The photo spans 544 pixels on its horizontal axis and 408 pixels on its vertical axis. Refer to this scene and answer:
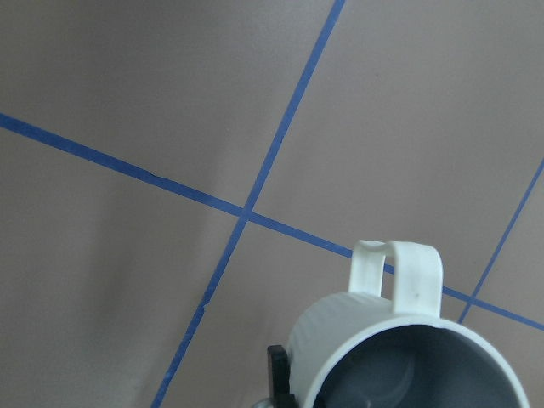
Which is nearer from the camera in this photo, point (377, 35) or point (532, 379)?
point (377, 35)

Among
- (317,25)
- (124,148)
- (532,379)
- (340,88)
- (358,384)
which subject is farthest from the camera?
(532,379)

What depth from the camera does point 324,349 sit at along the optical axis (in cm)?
15.8

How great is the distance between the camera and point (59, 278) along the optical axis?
0.335 meters

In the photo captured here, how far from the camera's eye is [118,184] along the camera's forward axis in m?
0.335

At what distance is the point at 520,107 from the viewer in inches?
20.12

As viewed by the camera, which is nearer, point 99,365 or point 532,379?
point 99,365

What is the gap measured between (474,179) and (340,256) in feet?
0.699

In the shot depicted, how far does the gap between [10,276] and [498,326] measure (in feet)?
2.179

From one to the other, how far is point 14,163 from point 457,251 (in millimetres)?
514

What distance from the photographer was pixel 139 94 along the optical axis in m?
0.323

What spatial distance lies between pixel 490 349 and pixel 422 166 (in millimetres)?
320

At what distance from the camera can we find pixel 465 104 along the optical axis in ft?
1.544

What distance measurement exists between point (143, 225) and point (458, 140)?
14.88 inches

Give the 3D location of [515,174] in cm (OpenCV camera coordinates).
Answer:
(33.4, -4.4, 54.3)

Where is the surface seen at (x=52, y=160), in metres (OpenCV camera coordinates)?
(-0.172, -0.036, 0.309)

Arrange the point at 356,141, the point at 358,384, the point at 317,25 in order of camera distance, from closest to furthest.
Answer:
the point at 358,384 < the point at 317,25 < the point at 356,141

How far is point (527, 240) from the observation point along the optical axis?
0.597 meters

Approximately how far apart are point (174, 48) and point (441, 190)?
1.163 ft

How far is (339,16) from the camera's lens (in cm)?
37.4

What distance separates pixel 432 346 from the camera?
7.44 inches

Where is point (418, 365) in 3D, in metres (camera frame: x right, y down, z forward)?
(0.072, 0.079, 0.195)

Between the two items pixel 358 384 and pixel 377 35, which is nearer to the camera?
pixel 358 384
